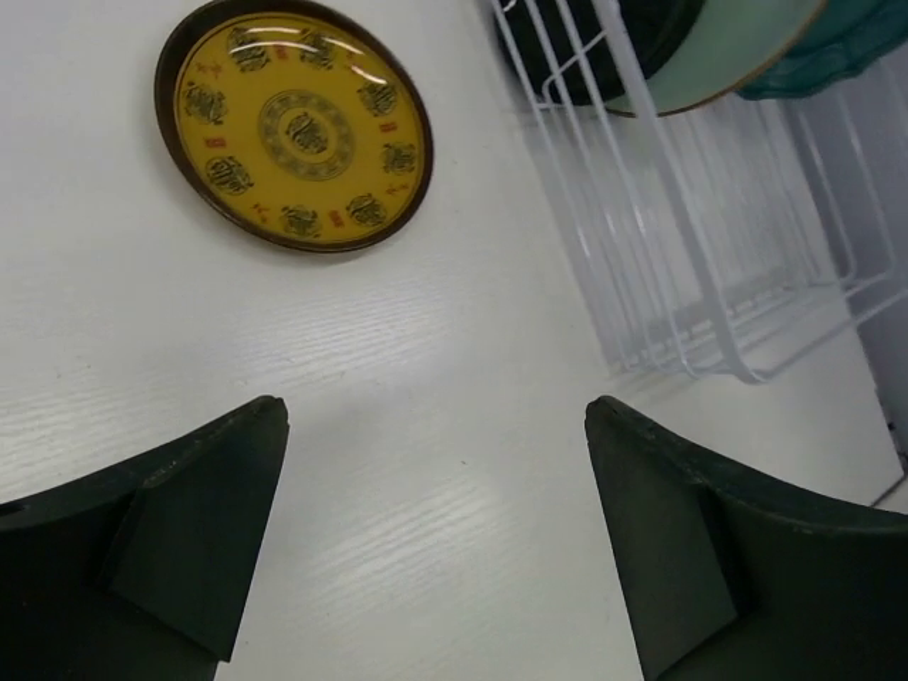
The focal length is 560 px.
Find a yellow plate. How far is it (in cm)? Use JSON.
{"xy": [294, 121], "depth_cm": 31.0}
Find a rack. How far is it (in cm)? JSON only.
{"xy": [657, 220], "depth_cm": 45.1}
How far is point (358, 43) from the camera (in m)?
0.33
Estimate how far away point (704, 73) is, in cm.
33.7
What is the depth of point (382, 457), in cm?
30.4
